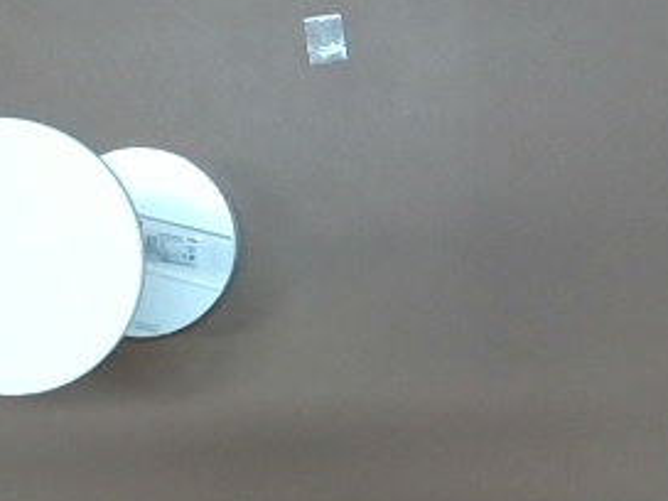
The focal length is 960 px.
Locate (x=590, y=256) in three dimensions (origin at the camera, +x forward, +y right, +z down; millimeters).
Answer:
(630, 168, 5)

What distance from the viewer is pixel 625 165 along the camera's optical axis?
62.8 cm

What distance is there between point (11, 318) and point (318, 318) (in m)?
0.262

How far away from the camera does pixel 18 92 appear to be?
0.611 metres

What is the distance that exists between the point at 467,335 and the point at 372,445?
0.097 meters

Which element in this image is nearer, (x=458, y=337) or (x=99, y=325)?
(x=99, y=325)

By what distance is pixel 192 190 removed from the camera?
586 millimetres

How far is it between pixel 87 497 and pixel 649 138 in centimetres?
44.0

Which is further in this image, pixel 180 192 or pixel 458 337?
pixel 458 337

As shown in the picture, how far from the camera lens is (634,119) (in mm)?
627

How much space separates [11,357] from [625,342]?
0.406 metres

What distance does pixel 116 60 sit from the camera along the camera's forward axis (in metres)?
0.612

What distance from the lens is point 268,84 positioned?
0.617 m

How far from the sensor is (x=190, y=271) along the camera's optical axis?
595mm

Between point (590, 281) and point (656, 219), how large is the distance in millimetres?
58

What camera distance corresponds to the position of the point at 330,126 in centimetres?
62.0

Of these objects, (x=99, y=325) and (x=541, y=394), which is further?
(x=541, y=394)

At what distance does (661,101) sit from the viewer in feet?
2.058

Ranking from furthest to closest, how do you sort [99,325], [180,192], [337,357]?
[337,357] → [180,192] → [99,325]

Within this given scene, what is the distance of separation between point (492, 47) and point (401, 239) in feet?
0.444

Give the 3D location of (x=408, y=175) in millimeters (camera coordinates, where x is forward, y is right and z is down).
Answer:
(623, 48, -48)

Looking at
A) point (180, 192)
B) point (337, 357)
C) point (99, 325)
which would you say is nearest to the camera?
point (99, 325)

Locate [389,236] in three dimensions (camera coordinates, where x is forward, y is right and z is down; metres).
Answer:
(0.625, 0.036, -0.008)
